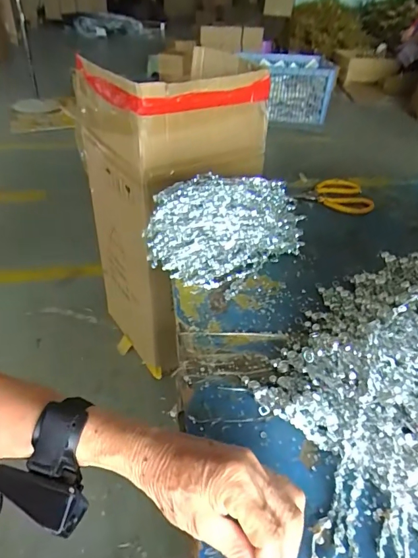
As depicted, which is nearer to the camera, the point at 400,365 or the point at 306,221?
the point at 400,365

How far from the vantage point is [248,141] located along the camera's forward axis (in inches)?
34.56

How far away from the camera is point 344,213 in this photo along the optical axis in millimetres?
672

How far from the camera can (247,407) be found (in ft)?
1.217

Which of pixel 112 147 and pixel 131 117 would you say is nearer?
pixel 131 117

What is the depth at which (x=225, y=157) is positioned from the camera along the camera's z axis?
34.90 inches

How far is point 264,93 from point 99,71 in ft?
1.162

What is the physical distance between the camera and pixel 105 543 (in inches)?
34.74

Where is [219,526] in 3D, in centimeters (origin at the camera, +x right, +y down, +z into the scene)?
(0.7, 16.3, 26.2)

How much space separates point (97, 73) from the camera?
2.769 ft

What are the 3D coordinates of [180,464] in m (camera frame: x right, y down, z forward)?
(-0.020, 0.127, 0.274)

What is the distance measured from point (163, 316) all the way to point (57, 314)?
1.667 ft

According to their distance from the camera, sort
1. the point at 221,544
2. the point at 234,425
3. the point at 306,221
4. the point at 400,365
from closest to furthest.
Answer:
the point at 221,544 → the point at 400,365 → the point at 234,425 → the point at 306,221

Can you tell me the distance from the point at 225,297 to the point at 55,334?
112.0cm

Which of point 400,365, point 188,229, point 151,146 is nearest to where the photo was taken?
point 400,365

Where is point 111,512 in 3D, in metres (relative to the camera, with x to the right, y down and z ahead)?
(-0.233, 0.558, 0.953)

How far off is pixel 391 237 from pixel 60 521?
57.1 centimetres

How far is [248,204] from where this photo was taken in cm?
54.9

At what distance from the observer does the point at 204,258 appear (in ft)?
1.704

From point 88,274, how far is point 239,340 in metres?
1.286

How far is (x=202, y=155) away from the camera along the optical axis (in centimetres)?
85.3

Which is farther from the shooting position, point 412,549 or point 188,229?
point 188,229

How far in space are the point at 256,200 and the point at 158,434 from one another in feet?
1.182
